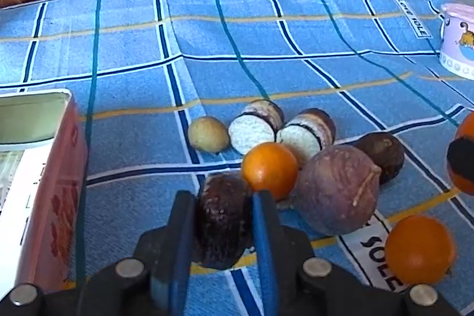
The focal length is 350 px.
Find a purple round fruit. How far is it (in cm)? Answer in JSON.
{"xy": [337, 189], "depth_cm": 16.0}
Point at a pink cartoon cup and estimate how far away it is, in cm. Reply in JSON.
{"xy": [472, 49], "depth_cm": 36.4}
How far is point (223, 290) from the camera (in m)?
0.151
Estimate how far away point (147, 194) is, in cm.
20.6
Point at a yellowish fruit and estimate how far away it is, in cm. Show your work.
Pixel: (208, 135)
Endpoints: (187, 135), (228, 135)
Apparent span = 228 − 187 = 41 px
Physical span ≈ 2.8 cm
Distance = focal length × physical span ÷ apparent span = 350 × 2.8 ÷ 41 = 23.9 cm
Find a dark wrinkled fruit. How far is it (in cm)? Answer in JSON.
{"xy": [221, 219], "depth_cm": 11.2}
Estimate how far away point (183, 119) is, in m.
0.283
